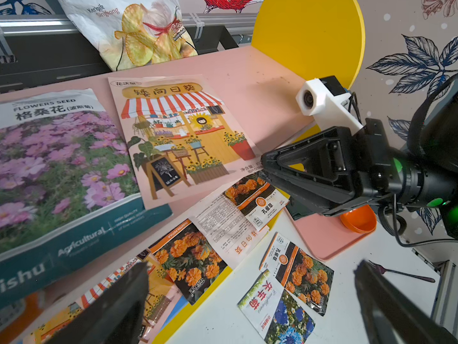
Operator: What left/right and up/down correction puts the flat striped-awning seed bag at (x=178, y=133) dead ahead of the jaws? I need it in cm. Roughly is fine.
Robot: left 7, up 1
